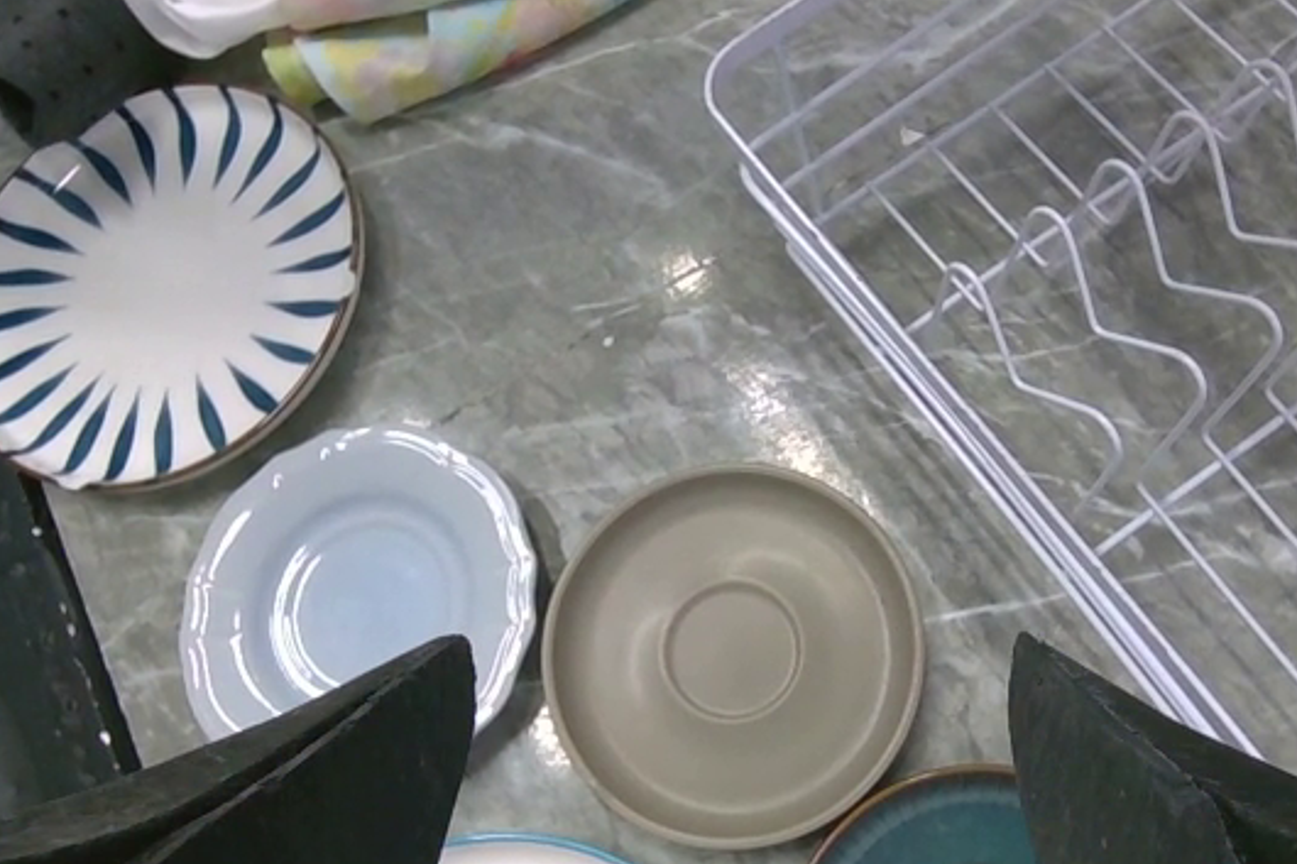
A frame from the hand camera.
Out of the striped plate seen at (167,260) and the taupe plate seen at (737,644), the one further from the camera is the striped plate.
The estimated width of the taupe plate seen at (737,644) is 5.5in.
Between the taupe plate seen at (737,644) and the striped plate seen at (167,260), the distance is 12.9in.
